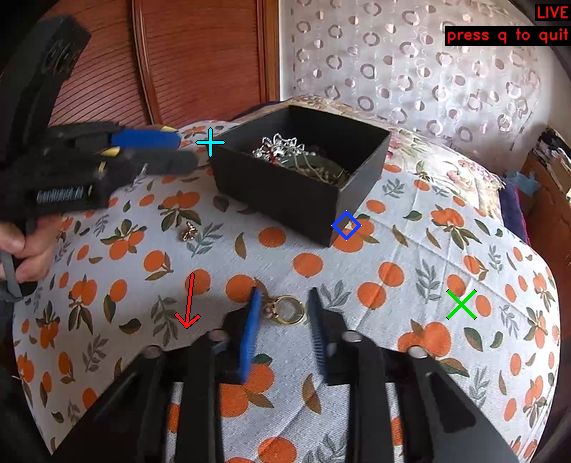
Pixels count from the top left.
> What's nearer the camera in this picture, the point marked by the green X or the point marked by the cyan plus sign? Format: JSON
{"answer": "point marked by the green X"}
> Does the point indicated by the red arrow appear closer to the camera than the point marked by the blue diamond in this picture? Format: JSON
{"answer": true}
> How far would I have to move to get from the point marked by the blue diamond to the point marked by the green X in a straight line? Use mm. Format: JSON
{"answer_mm": 119}
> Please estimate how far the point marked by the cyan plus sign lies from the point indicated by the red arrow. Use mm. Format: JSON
{"answer_mm": 148}
